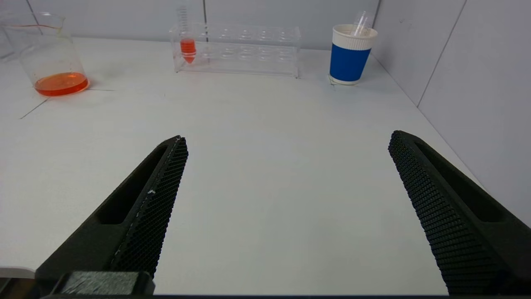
Edge to edge, how wide is the blue paper cup at 351,47? Round it. -> roughly 6 centimetres
What depth would a depth sensor at the camera report for the blue paper cup at 351,47? Round it. -> roughly 45 centimetres
